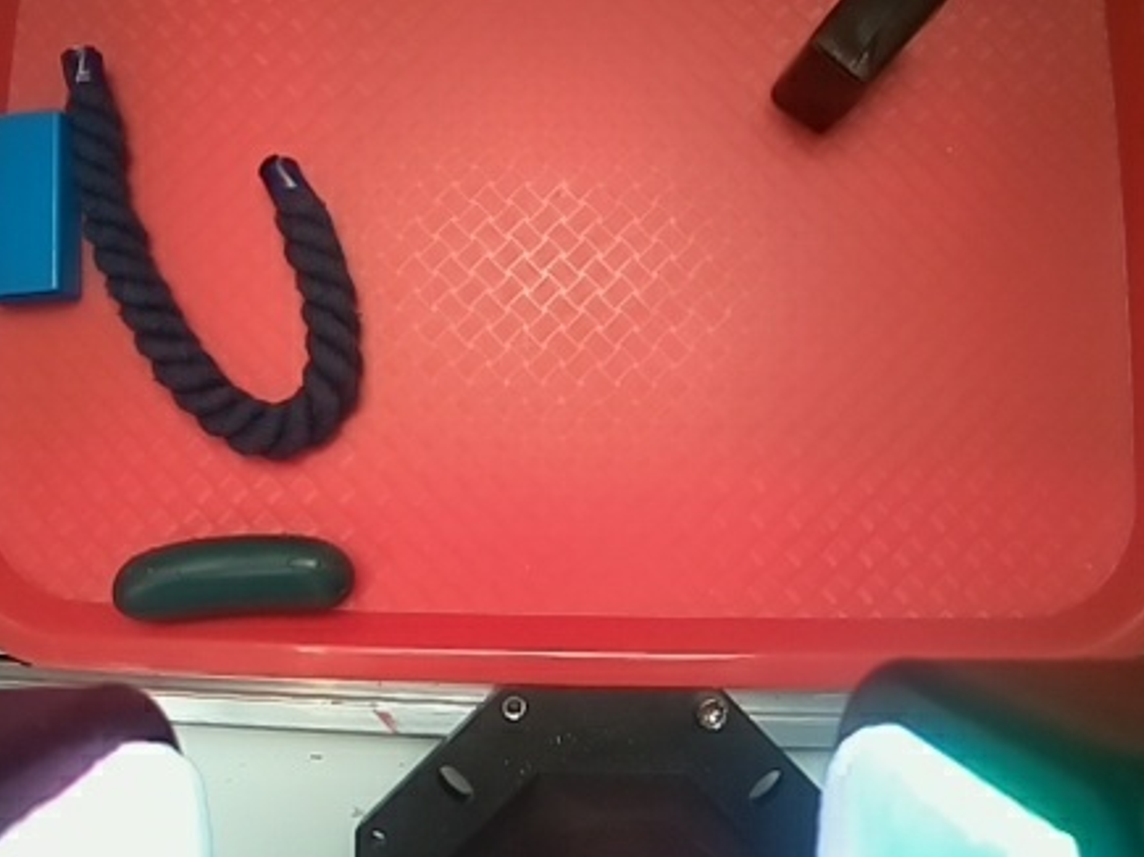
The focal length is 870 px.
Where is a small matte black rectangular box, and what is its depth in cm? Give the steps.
Location: (866, 32)
Opposite edges: (831, 12), (889, 62)
Size in the image = √((889 - 831)² + (62 - 12)²) = 77 px
Physical size ≈ 2.2 cm
Depth = focal length · physical size / size in the image = 870 · 2.2 / 77 = 24.9 cm
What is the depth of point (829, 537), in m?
0.270
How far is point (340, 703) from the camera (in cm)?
27.9
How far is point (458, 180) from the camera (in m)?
0.285
